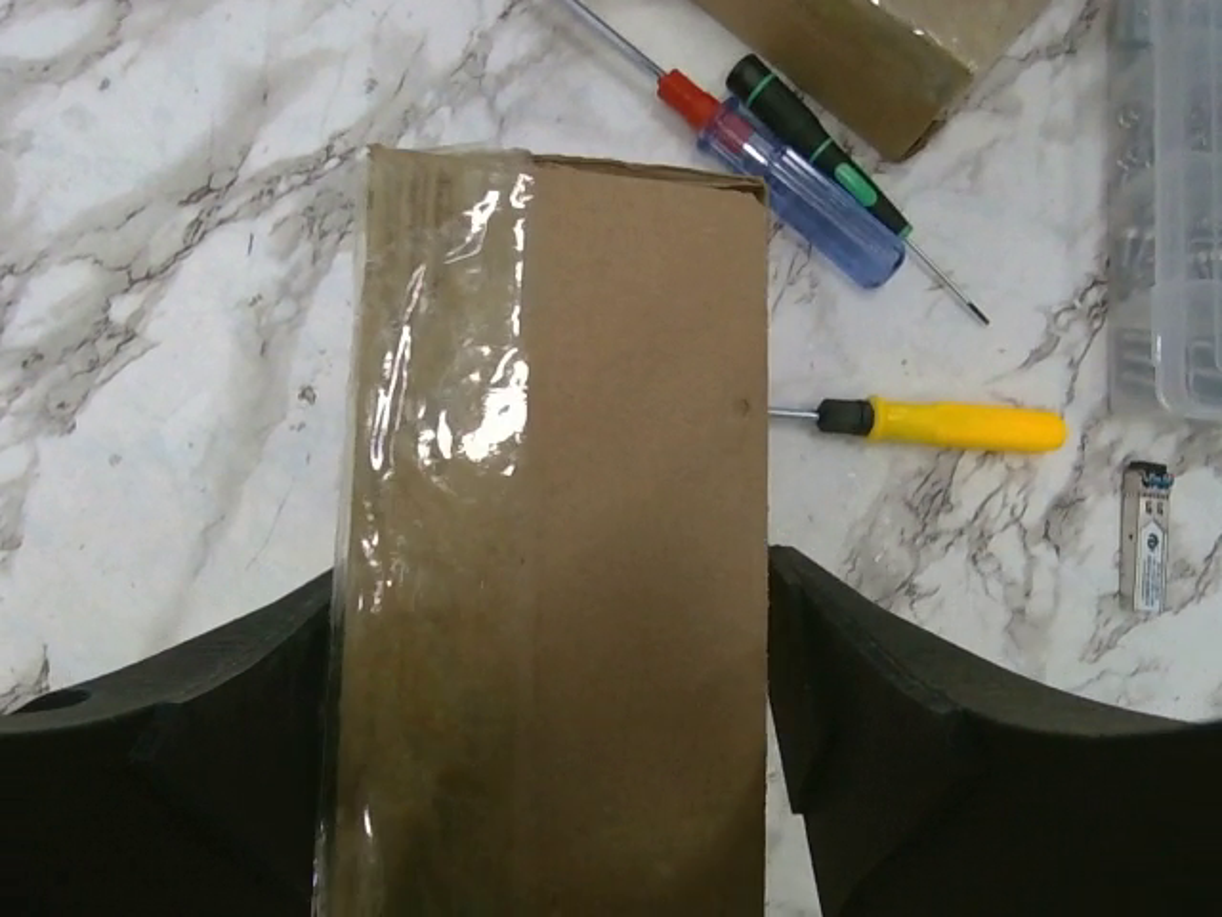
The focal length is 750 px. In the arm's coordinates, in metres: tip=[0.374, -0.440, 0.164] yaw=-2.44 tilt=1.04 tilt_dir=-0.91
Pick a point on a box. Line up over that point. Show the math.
Box: pixel (554, 597)
Going straight down, the gripper lands at: (583, 562)
Gap right in the image ≈ -0.005 m
Gap up in the image ≈ -0.006 m
Image right, in the arm's axes = (cos(yaw), sin(yaw)) = (cos(-2.44), sin(-2.44)) = (-0.764, -0.645)
Image up, in the arm's axes = (-sin(yaw), cos(yaw)) = (0.645, -0.764)
Move = gap right × image right + gap up × image up = -0.005 × (-0.764, -0.645) + (-0.006) × (0.645, -0.764) = (0.000, 0.008) m
New position = tip + move = (0.374, -0.440) + (0.000, 0.008) = (0.374, -0.432) m
Distance to move = √(0.000² + 0.008²) = 0.008 m
Lined up to begin with (within 0.02 m)? 0.008 < 0.02, so yes
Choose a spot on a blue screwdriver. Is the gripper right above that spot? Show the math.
Blue screwdriver: pixel (808, 201)
Going straight down, the gripper lands at: (583, 562)
Gap right in the image ≈ 0.092 m
Gap up in the image ≈ 0.148 m
Image right, in the arm's axes = (cos(yaw), sin(yaw)) = (cos(-2.44), sin(-2.44)) = (-0.764, -0.645)
Image up, in the arm's axes = (-sin(yaw), cos(yaw)) = (0.645, -0.764)
Move = gap right × image right + gap up × image up = 0.092 × (-0.764, -0.645) + 0.148 × (0.645, -0.764) = (0.025, -0.172) m
New position = tip + move = (0.374, -0.440) + (0.025, -0.172) = (0.399, -0.612) m
Distance to move = √(0.025² + (-0.172)²) = 0.174 m
Lined up (within 0.02 m)? 0.174 ≥ 0.02, so no
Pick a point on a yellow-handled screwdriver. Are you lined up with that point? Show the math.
Yellow-handled screwdriver: pixel (948, 425)
Going straight down, the gripper lands at: (583, 562)
Gap right in the image ≈ 0.146 m
Gap up in the image ≈ 0.058 m
Image right, in the arm's axes = (cos(yaw), sin(yaw)) = (cos(-2.44), sin(-2.44)) = (-0.764, -0.645)
Image up, in the arm's axes = (-sin(yaw), cos(yaw)) = (0.645, -0.764)
Move = gap right × image right + gap up × image up = 0.146 × (-0.764, -0.645) + 0.058 × (0.645, -0.764) = (-0.074, -0.138) m
New position = tip + move = (0.374, -0.440) + (-0.074, -0.138) = (0.300, -0.578) m
Distance to move = √((-0.074)² + (-0.138)²) = 0.157 m
Lined up (within 0.02 m)? 0.157 ≥ 0.02, so no
